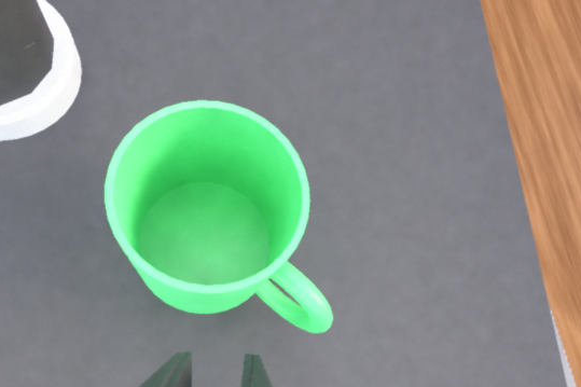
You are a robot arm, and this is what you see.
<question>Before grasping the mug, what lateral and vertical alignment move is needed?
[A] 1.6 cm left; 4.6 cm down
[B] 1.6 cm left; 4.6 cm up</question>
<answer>B</answer>
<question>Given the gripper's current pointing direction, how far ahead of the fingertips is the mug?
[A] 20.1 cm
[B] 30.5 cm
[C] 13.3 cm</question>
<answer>C</answer>
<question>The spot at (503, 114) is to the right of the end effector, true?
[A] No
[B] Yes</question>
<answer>B</answer>
